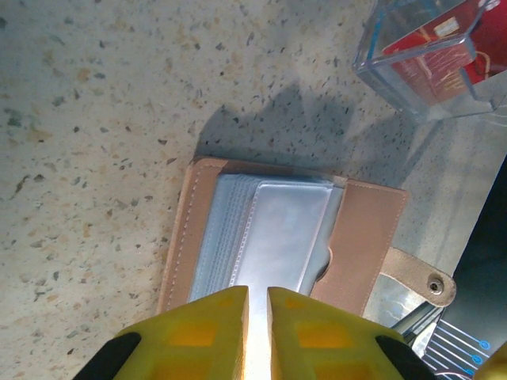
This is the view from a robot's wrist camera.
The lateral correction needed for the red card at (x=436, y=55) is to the right.
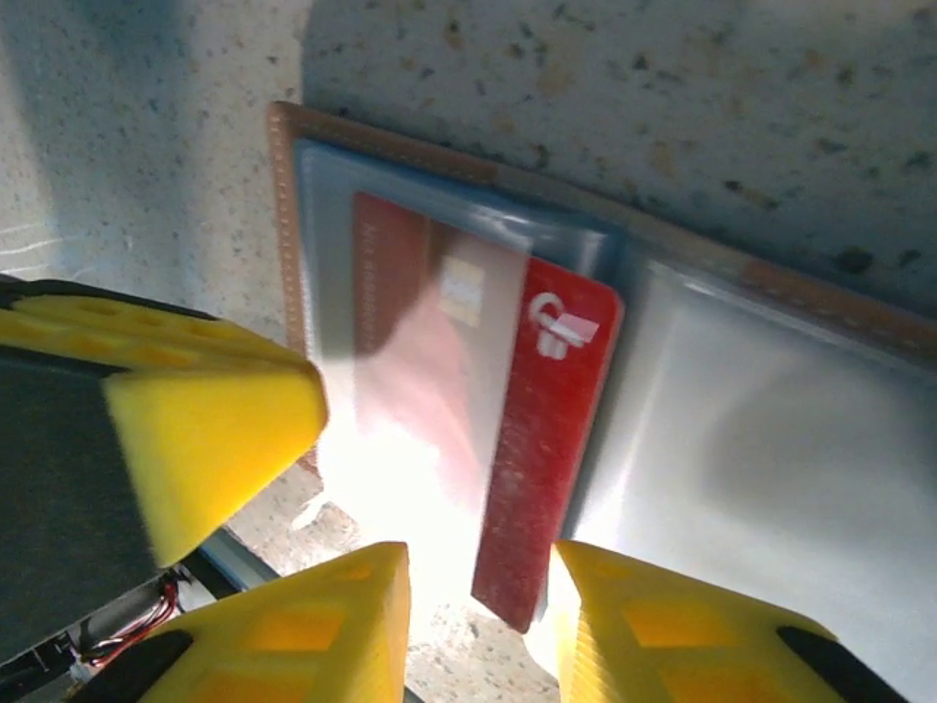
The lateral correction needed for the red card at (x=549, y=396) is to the right.
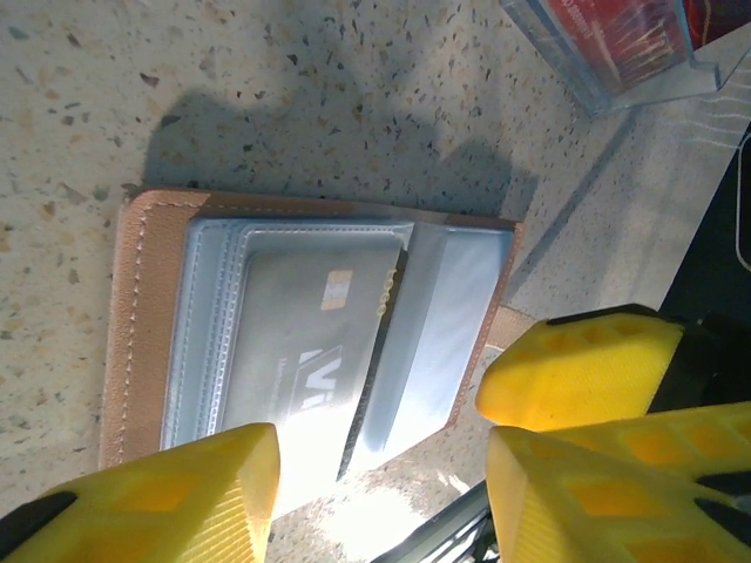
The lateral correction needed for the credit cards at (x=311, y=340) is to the left.
